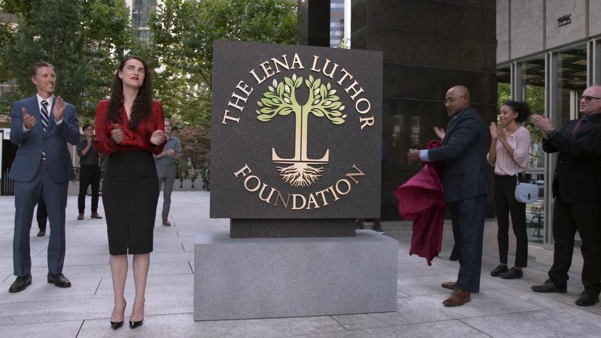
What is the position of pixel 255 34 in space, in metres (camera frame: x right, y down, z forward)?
(-1.99, -5.93, 20.97)

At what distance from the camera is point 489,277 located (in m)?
5.31

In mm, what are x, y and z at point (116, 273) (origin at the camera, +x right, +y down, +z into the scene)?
(-1350, 763, 3480)

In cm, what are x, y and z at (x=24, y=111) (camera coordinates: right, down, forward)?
(-241, -50, 413)

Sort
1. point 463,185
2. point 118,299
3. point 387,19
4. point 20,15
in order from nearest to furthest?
point 118,299 → point 463,185 → point 387,19 → point 20,15

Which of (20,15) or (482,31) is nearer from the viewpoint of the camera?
(482,31)

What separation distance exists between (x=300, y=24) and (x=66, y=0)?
47.5 ft

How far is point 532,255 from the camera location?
6.83m

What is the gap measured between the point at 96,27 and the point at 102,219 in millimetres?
14065

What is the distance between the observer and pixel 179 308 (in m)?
3.86

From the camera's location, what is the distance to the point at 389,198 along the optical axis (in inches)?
355

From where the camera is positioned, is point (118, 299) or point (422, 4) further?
point (422, 4)

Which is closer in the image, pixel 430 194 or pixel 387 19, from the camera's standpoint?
pixel 430 194

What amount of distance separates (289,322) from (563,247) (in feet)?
9.52

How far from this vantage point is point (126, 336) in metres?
3.22

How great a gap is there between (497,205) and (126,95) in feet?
14.1

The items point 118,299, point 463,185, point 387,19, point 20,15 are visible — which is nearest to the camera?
point 118,299

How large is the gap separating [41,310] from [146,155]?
60.9 inches

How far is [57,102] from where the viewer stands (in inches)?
167

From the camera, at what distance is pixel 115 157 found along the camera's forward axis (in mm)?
3479

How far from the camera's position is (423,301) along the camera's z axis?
13.9ft

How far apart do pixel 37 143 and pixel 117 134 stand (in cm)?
179

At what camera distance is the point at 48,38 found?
62.0ft
